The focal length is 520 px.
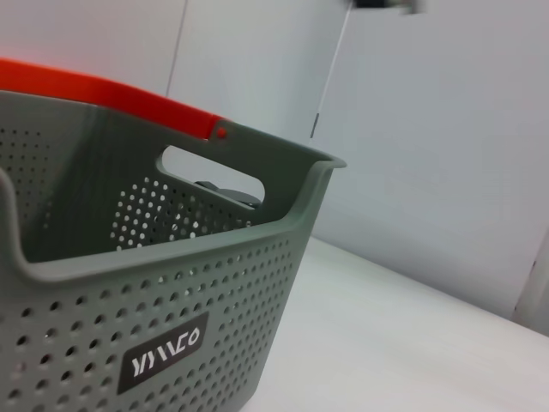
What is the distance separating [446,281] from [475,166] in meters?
0.18

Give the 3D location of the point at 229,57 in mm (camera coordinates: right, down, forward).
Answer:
(-47, -181, 626)

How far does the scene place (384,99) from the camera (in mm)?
839

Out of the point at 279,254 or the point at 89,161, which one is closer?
the point at 279,254

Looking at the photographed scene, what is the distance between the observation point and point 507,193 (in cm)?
77.9

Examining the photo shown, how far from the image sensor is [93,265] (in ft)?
0.58

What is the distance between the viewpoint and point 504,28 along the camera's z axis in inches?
29.86

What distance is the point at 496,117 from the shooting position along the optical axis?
775 mm

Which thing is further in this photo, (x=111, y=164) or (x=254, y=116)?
(x=254, y=116)

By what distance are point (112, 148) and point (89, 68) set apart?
0.07 m

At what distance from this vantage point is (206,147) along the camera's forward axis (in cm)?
44.3

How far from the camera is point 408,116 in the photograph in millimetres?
826

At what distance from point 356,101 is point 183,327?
0.68m

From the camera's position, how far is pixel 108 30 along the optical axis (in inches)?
18.43

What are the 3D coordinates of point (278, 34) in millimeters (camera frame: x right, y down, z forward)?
(12, -232, 697)

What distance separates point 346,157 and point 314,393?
507 millimetres

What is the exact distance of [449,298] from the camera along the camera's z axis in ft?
2.57

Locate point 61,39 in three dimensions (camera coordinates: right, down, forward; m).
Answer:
(-0.170, -0.139, 0.433)

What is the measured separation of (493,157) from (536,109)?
0.09 metres

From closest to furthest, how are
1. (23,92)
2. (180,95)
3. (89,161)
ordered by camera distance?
(23,92) < (89,161) < (180,95)

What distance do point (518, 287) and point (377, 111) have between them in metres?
0.34

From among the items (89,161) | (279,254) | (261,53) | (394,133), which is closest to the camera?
(279,254)

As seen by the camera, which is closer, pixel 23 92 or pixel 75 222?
pixel 23 92
